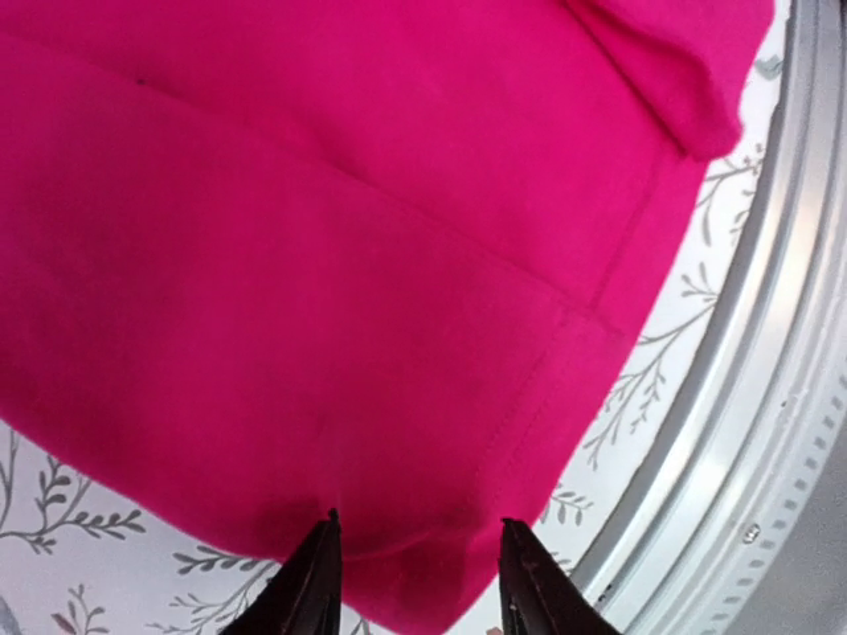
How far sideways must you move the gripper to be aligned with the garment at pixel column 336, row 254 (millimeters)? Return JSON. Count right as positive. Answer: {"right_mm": -18}
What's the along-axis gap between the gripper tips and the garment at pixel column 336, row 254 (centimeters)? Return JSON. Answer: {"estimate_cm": 2.7}
